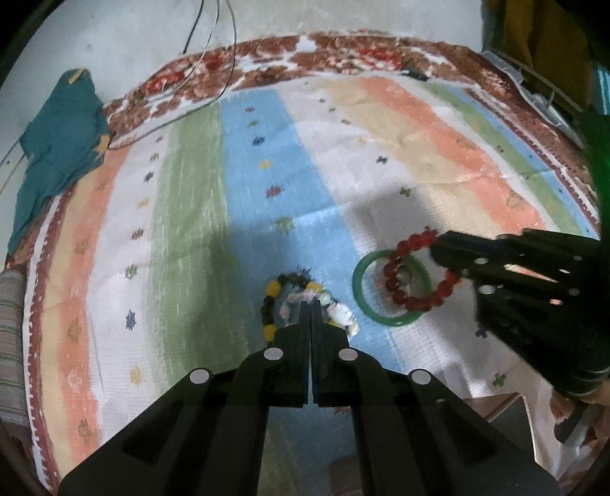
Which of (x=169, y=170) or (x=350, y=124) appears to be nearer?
(x=169, y=170)

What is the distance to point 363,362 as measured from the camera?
73mm

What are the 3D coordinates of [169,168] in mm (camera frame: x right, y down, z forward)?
(-218, -130, 303)

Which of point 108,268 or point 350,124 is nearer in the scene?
point 108,268

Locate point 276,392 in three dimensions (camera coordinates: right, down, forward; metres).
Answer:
(-0.010, 0.044, 0.064)

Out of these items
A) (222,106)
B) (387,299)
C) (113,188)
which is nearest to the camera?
(387,299)

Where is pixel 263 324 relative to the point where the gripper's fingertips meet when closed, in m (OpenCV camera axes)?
(-0.039, 0.027, 0.061)

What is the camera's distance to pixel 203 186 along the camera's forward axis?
0.914ft

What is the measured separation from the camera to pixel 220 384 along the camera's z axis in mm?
65

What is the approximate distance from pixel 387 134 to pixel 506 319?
0.333 metres

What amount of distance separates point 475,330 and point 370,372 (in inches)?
6.89

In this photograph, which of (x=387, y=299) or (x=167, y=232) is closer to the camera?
(x=387, y=299)

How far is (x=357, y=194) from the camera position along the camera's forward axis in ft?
0.834

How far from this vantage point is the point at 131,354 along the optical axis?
0.168 meters

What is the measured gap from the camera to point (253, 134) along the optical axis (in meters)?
0.331

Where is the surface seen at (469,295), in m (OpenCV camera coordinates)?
(0.157, 0.043, 0.189)

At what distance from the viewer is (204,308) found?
19.7 cm

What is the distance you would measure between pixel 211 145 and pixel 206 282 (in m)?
0.235

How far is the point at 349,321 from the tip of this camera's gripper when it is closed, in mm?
67

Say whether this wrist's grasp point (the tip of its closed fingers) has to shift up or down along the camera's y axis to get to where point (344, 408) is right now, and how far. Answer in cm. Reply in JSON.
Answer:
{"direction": "down", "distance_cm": 8.8}

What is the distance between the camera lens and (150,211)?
10.27 inches

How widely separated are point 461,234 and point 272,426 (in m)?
0.202

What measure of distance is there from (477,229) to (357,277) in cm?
16.5

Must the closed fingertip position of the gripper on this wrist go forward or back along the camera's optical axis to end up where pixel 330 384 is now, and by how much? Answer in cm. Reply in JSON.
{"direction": "back", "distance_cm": 6.3}

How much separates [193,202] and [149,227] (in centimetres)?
6.8

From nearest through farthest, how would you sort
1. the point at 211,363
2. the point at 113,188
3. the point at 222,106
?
the point at 211,363 → the point at 113,188 → the point at 222,106

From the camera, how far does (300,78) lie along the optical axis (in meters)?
0.461
